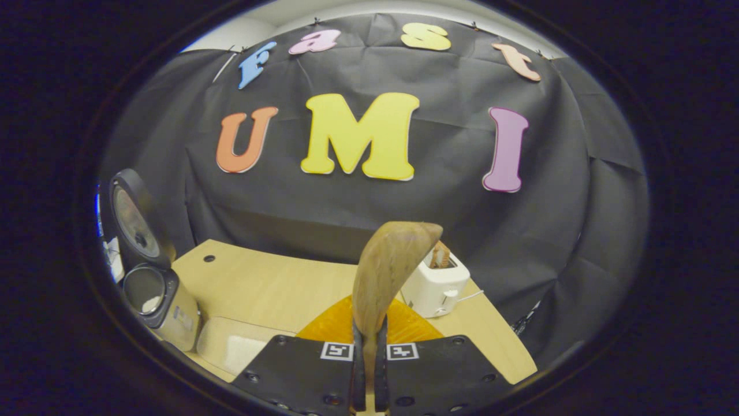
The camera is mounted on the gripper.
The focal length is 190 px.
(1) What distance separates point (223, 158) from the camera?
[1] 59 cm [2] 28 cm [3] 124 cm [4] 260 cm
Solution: 1
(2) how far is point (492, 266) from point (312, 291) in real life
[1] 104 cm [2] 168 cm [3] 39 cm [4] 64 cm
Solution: 4
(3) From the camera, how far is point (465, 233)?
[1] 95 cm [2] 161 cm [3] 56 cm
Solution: 3
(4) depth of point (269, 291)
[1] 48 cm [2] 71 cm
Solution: 1
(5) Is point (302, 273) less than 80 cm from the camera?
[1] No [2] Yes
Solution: 2
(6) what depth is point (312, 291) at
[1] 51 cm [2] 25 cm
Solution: 1
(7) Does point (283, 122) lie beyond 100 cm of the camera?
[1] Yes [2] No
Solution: 2
